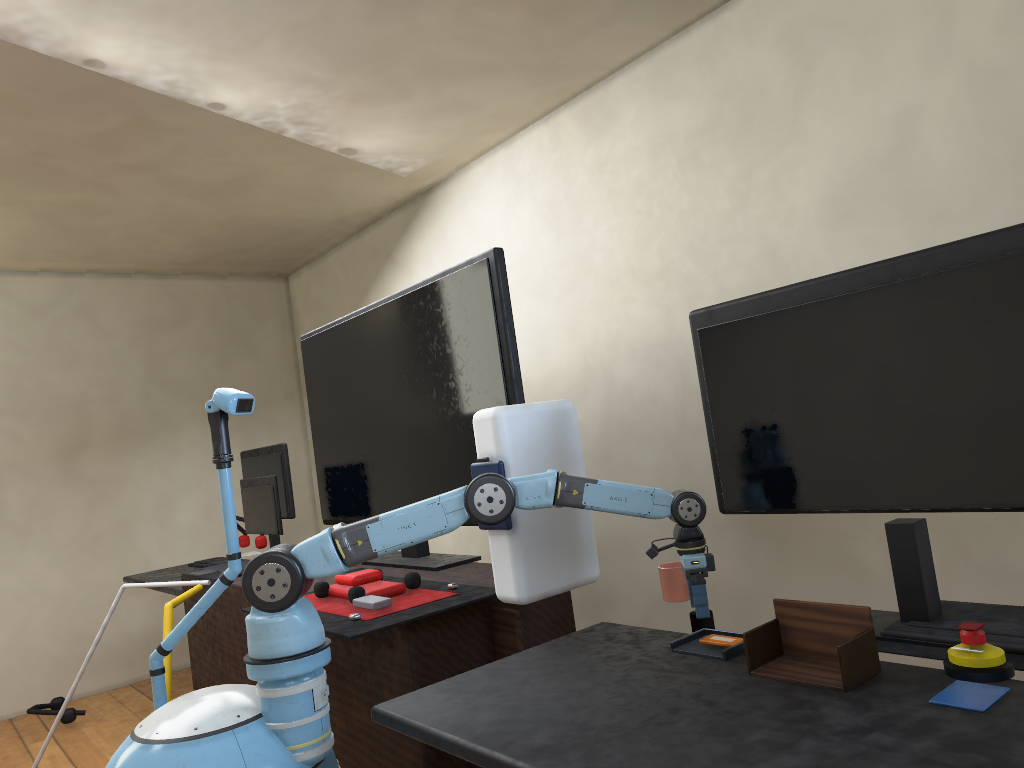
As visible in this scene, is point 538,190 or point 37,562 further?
point 37,562

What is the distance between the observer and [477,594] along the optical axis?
7.202 feet

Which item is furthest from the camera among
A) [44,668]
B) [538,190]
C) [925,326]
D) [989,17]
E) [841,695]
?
[44,668]

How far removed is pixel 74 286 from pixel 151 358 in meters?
0.66

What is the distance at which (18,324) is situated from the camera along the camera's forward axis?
4.87 metres

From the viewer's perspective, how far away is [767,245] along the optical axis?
2.79 metres

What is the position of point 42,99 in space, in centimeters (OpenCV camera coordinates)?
(-172.8, -104.7, 285.7)

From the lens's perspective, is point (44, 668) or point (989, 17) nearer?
point (989, 17)

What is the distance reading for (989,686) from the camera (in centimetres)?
126.7

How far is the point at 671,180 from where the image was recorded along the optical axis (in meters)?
3.10

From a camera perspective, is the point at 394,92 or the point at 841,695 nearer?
the point at 841,695

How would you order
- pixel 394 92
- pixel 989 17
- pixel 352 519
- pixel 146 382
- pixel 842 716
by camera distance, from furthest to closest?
1. pixel 146 382
2. pixel 352 519
3. pixel 394 92
4. pixel 989 17
5. pixel 842 716

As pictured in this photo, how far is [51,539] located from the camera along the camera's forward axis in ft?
15.82

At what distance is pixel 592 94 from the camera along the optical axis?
11.155 ft

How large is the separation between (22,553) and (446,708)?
14.044ft

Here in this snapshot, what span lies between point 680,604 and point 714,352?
164.6 cm

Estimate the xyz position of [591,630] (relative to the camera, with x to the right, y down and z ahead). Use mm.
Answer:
(202, 628, 1977)

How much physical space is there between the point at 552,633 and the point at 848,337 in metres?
1.28

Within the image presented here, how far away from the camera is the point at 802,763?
3.625ft

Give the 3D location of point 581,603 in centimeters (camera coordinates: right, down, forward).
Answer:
(32.9, 103.9, 367.4)

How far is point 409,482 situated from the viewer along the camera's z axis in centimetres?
303.0

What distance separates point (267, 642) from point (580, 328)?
2.23 metres

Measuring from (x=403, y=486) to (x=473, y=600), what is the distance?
1014mm
